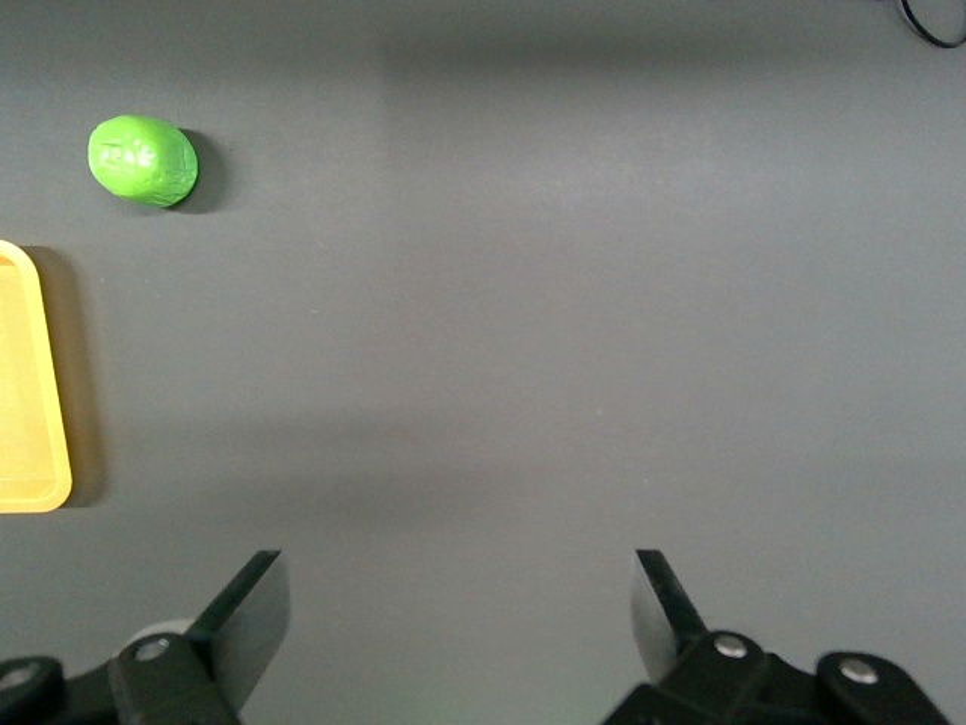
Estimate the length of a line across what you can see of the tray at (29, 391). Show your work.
True size ≈ 24.0 cm
Opposite edges: (36, 268), (36, 512)
Apparent size = 512 − 268 = 244 px
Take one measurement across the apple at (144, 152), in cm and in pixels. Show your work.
True size ≈ 7.2 cm
Opposite edges: (132, 200), (153, 118)
Apparent size = √((153 − 132)² + (200 − 118)²) = 85 px
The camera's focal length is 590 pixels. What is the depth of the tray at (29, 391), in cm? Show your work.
Distance from the camera = focal length × true size / apparent size = 590 × 24.0 / 244 = 58.0 cm
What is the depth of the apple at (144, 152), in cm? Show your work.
Distance from the camera = focal length × true size / apparent size = 590 × 7.2 / 85 = 50.0 cm
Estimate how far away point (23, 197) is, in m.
0.540
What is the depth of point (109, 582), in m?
0.613
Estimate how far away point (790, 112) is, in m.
0.516
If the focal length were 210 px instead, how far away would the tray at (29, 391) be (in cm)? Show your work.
Distance from the camera = focal length × true size / apparent size = 210 × 24.0 / 244 = 20.7 cm
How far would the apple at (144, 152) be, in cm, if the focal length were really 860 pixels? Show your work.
Distance from the camera = focal length × true size / apparent size = 860 × 7.2 / 85 = 72.8 cm
